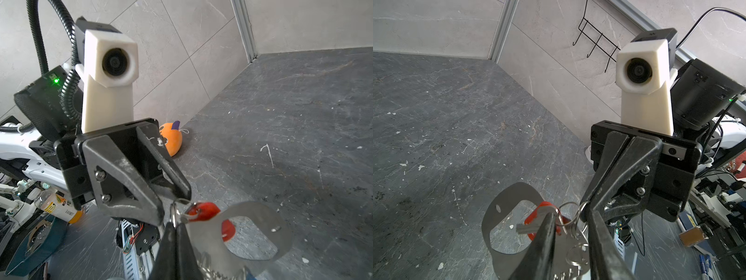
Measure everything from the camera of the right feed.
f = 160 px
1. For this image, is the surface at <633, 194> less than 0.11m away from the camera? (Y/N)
N
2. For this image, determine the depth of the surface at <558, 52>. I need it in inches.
27.0
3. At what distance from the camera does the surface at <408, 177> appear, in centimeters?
30.6
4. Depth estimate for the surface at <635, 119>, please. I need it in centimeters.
15.3
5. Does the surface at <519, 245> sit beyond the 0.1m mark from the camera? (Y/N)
Y
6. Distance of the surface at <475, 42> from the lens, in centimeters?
68.9
